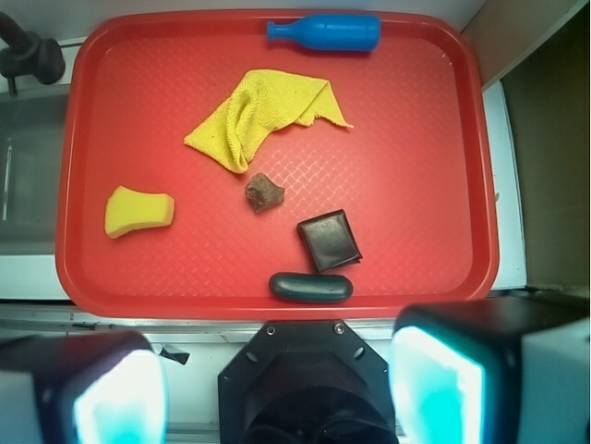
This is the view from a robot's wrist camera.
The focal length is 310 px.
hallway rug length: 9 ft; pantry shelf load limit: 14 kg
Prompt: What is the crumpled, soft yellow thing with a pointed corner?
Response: It's a yellow cloth.

Prompt: Estimate depth: the surface at (x=79, y=175).
Response: Looks like 28.3 centimeters.

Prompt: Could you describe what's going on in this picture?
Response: A red tray with a textured surface holds a handful of items, including a yellow cloth, a blue bottle, a yellow sponge, a folded black item and a small brown lump. A dark green, rounded object lies near the tray's lower edge. Parts of a dark gripper with bright cyan glows show at the bottom of the view.

Prompt: What's the camera depth reading for the surface at (x=395, y=70)?
Response: Approximately 29.4 centimeters.

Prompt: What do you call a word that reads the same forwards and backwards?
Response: It's called a palindrome.

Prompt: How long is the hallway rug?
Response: 9 ft

Prompt: Estimate the distance between the camera and the yellow sponge at (x=138, y=210).
Response: It's about 25.5 centimeters away.

